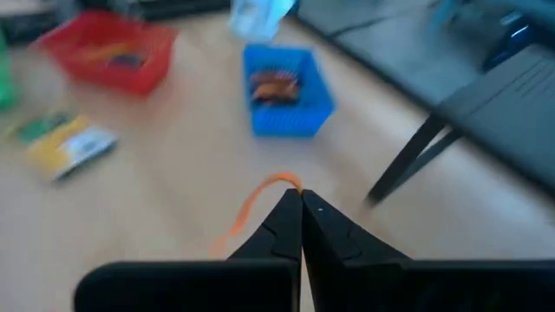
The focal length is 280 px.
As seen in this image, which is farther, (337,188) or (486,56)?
(486,56)

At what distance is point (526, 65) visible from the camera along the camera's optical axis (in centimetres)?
30.7

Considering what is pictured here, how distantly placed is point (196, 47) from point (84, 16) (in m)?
0.174

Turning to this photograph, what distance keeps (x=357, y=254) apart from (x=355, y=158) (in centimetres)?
34.6

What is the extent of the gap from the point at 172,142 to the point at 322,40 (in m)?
0.403

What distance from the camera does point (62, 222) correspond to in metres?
0.280

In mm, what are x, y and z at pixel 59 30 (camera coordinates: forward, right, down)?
(397, -309, -176)

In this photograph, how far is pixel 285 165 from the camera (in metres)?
0.368

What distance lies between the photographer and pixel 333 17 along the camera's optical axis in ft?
8.794

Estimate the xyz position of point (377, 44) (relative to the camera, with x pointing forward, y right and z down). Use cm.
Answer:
(242.4, 87.8, -95.1)

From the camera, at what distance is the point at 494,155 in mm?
211

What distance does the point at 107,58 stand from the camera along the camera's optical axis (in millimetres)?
432

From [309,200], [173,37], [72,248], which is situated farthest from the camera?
[173,37]

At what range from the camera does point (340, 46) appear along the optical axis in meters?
0.572

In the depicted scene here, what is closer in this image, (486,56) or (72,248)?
(72,248)

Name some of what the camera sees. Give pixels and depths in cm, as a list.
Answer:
- blue tray [286, 90]: 41.1 cm

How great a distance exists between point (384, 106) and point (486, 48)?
9.532 feet

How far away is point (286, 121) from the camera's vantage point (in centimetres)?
37.2
